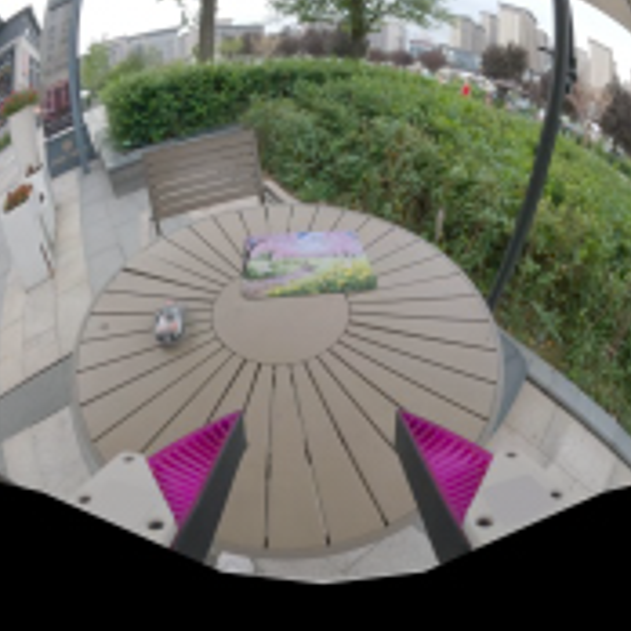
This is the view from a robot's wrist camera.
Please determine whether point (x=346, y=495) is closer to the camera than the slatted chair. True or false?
True.
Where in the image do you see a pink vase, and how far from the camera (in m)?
Not in this picture.
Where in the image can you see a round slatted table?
(x=353, y=382)
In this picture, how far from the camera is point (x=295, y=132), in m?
2.35 meters.
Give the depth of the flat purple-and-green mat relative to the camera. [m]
0.67 meters.
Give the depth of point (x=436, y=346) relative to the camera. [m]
0.52 meters.
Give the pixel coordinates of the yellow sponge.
Not in view.
